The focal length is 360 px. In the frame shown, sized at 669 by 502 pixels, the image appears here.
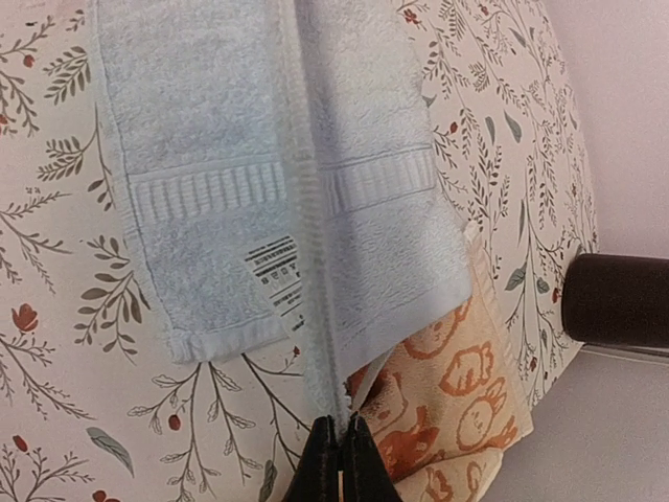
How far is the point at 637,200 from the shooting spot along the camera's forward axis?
346 mm

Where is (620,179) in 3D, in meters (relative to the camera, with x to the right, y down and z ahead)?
(0.373, -0.091, 0.358)

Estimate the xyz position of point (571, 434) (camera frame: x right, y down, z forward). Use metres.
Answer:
(0.260, 0.206, 0.298)

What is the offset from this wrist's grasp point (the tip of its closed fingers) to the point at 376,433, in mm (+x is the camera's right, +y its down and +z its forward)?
(21, 49, 84)

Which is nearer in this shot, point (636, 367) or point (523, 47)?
point (523, 47)

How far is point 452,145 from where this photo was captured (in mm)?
225

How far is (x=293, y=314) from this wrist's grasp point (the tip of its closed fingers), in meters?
0.081

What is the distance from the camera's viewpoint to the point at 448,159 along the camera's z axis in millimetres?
223

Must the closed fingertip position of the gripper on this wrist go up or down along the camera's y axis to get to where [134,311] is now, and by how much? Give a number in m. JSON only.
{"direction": "up", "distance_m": 0.026}

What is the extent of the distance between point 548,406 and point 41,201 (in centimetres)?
49.7

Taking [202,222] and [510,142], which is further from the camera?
[510,142]

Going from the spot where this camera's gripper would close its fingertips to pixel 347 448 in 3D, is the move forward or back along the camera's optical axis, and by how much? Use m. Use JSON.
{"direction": "back", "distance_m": 0.017}

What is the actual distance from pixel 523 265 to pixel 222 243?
244 mm

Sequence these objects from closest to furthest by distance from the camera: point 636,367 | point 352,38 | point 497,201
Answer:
point 352,38, point 497,201, point 636,367

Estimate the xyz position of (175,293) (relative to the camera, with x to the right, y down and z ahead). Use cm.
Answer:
(-6.8, 1.9, 13.9)

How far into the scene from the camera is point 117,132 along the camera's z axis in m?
0.124

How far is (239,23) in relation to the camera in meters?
0.149

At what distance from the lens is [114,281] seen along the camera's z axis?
126 millimetres

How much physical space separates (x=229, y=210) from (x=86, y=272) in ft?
0.223

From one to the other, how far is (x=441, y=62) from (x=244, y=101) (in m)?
0.151

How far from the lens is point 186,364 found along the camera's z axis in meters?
0.141

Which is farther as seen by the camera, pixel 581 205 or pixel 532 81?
pixel 581 205

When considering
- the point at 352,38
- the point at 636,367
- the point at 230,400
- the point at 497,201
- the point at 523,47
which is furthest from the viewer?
the point at 636,367

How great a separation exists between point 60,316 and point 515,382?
325 mm

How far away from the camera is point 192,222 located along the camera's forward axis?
0.143 meters

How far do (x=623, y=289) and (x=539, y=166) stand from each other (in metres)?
0.147

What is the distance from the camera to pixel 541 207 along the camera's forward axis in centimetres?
29.4
